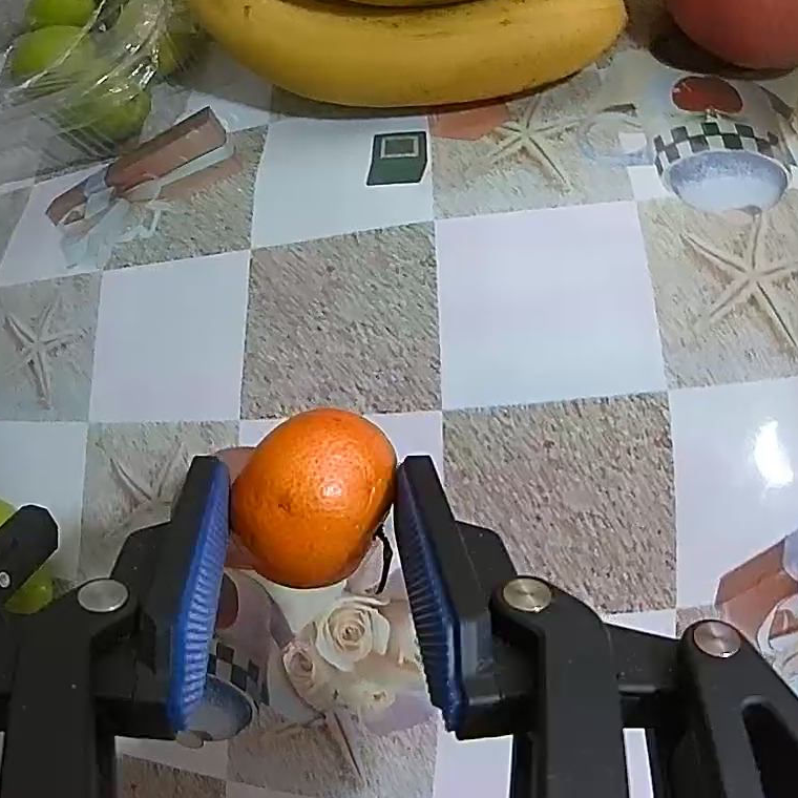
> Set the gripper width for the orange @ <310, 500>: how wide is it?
About 2.7 centimeters
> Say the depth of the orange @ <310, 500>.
About 10.9 centimeters
